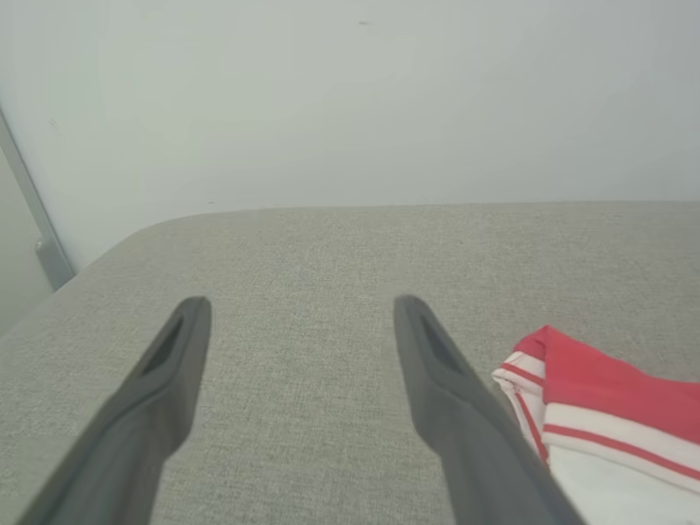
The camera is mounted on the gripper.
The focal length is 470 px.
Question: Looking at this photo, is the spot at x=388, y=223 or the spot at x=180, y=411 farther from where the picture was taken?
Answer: The spot at x=388, y=223

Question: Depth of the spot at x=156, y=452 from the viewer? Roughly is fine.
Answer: About 75 millimetres

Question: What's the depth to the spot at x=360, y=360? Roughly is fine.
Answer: About 274 millimetres

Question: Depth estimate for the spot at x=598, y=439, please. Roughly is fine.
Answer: About 196 millimetres

